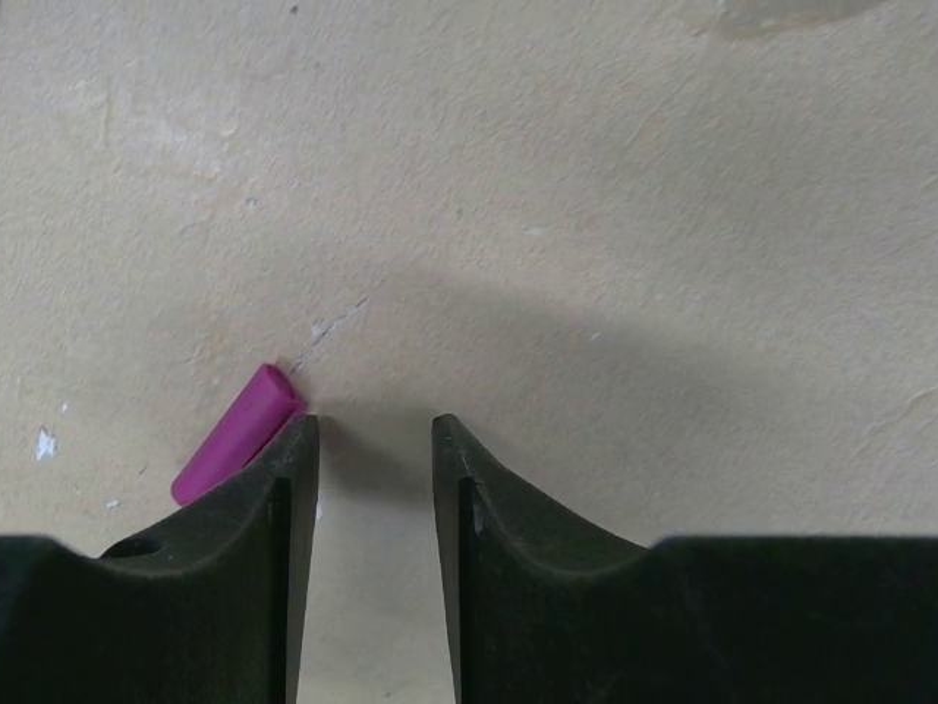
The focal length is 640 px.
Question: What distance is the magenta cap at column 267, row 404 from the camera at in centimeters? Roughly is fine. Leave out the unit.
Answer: 15

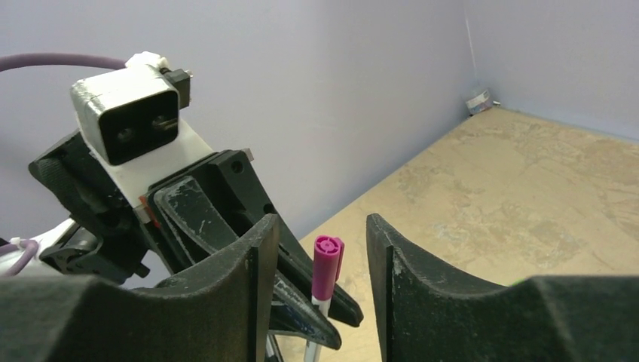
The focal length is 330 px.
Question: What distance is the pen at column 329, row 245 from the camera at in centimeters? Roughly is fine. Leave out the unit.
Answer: 14

